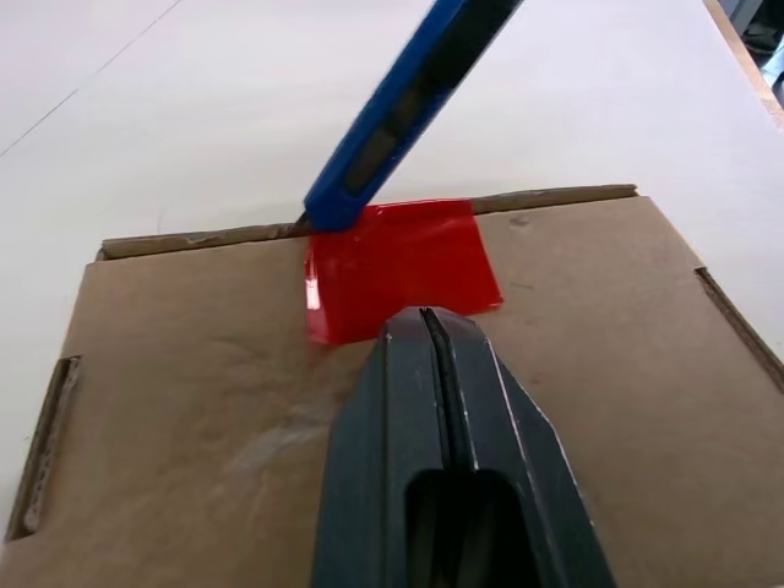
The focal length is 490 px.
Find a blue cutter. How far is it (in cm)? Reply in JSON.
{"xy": [458, 30], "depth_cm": 8.1}
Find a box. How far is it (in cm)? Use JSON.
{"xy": [173, 472], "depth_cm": 8.5}
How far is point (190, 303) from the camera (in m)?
0.11
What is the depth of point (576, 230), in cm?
12.7
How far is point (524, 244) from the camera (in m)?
0.12
